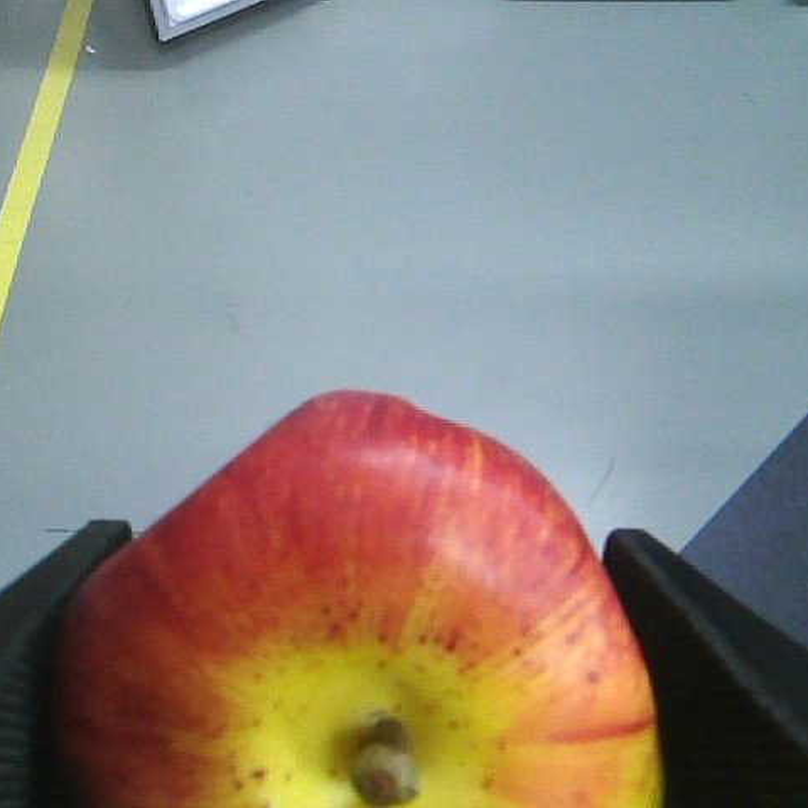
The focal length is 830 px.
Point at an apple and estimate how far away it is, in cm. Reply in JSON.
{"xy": [371, 618], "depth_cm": 8.9}
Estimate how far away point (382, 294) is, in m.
1.349
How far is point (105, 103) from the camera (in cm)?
158.9
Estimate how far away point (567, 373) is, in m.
1.268
